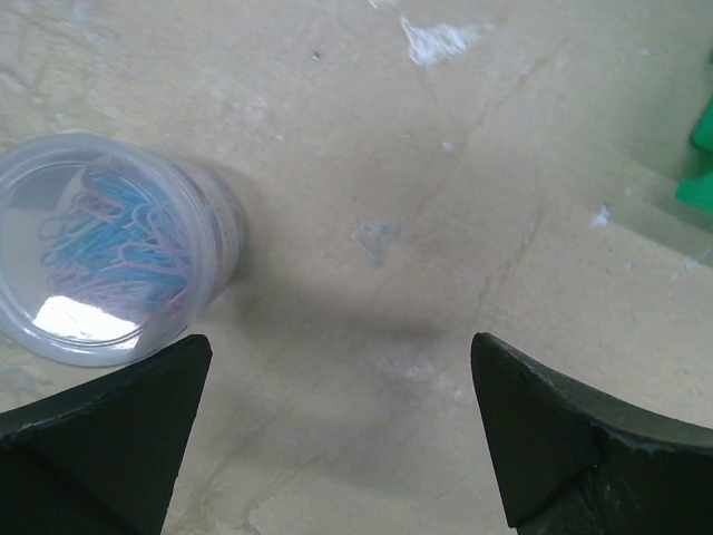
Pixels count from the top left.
Where along the depth axis is the surface at <608, 163>, counting from the camera? Reply in plain English.
In this image, the depth of the surface at <608, 163> is roughly 0.156 m.

Measure the surface at <198, 42> to the surface at <231, 455>, straight line. Reply in plain English.
The distance separating the surface at <198, 42> and the surface at <231, 455> is roughly 0.160 m.

How far is the surface at <534, 397> from where the picture was taken? Reply in plain English.
By my estimate, the surface at <534, 397> is 0.096 m from the camera.

Work out how far the surface at <291, 270> is from the surface at <608, 163>. Reply in plain English.
The distance separating the surface at <291, 270> and the surface at <608, 163> is roughly 0.123 m.

What's the depth to the surface at <291, 270>? Reply in plain English.
The depth of the surface at <291, 270> is 0.164 m.

Is the surface at <681, 59> nearer than 0.07 m to the camera or not?
Nope.

Please report the distance between the lens and the surface at <231, 455>. Reply in plain English.
The depth of the surface at <231, 455> is 0.183 m.

